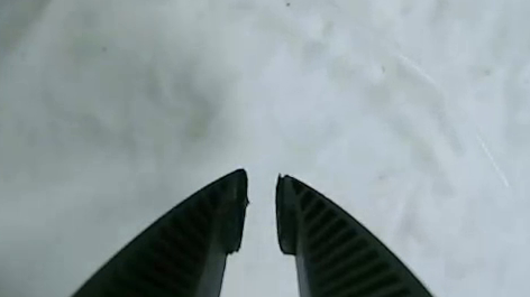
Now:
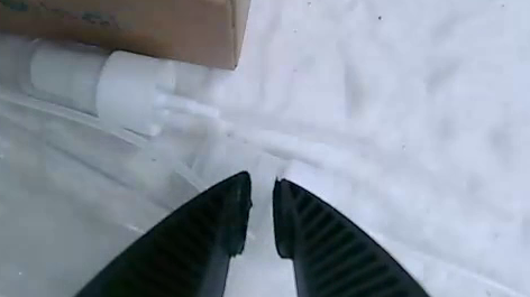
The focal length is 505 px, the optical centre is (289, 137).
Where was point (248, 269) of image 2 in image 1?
[151, 6]
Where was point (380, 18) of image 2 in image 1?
out of view
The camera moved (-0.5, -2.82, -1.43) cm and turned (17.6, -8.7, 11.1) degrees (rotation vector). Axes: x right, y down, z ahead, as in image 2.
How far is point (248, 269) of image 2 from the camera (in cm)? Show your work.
In image 1: (151, 6)
Lens distortion: small
Without the rotation = (151, 6) rotated by (-17.6, 8.7, -11.1) degrees = (226, 185)
Disparity in y = 185 - 269 = -84 px
Pixels from centre = 185 - 137 = 48 px
Depth = (focal length * move down - pixels from centre * move ahead) / disparity = (505 * (-2.82) - 48 * (-1.43)) / (-84) = (-1424.1 - (-68.64)) / (-84) = -1355.46 / (-84) = 16.1 cm
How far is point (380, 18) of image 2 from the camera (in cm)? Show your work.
In image 1: out of view, so can't triangulate
Depth by eye ≈ 18.4 cm
